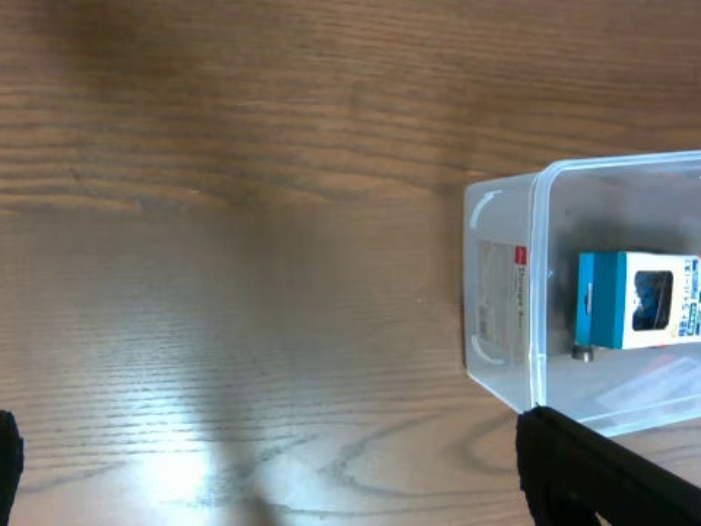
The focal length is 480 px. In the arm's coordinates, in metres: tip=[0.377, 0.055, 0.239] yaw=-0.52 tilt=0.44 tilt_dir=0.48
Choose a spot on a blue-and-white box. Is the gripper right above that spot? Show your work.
Blue-and-white box: at (643, 298)
Spot straight below the gripper: (199, 279)
Error right in the picture ≈ 0.342 m
Error up in the picture ≈ -0.015 m
Picture right, in the arm's axes = (cos(yaw), sin(yaw)) = (cos(-0.52), sin(-0.52)) = (0.868, -0.497)
Picture up, in the arm's axes = (-sin(yaw), cos(yaw)) = (0.497, 0.868)
Move = error right × picture right + error up × picture up = 0.342 × (0.868, -0.497) + (-0.015) × (0.497, 0.868) = (0.289, -0.183) m
Goal = tip + move = (0.377, 0.055) + (0.289, -0.183) = (0.666, -0.128) m
Length of the move = √(0.289² + (-0.183)²) = 0.342 m
Lined up (within 0.02 m)? 0.342 ≥ 0.02, so no
